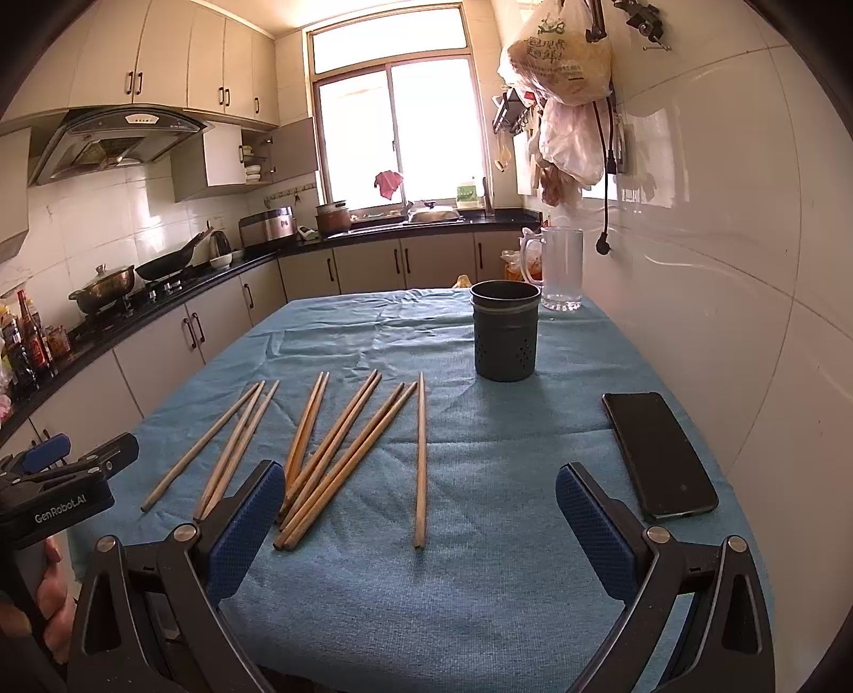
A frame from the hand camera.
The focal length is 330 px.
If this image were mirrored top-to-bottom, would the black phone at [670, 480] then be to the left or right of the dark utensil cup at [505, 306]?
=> right
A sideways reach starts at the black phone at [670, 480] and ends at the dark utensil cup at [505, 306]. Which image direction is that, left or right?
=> left
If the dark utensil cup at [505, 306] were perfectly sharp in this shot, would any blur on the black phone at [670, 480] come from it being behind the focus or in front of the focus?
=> in front of the focus
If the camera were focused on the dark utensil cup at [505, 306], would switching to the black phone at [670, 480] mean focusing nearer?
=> yes
